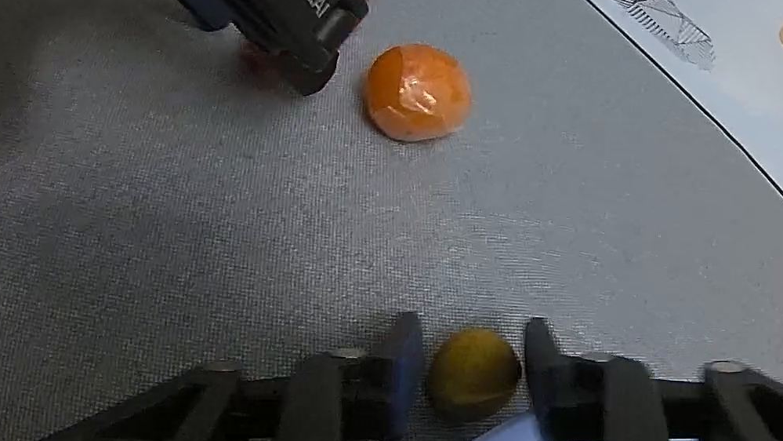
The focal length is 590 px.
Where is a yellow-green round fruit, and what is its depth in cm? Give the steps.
Location: (476, 369)
Edges: (437, 411), (506, 341)
Size in pixels = √((506 - 437)² + (411 - 341)²) = 98 px
Real size ≈ 2.8 cm
Depth = focal length · real size / size in pixels = 590 · 2.8 / 98 = 16.9 cm
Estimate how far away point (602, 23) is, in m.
0.360
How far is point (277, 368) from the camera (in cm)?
14.9
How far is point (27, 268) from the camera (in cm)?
12.5
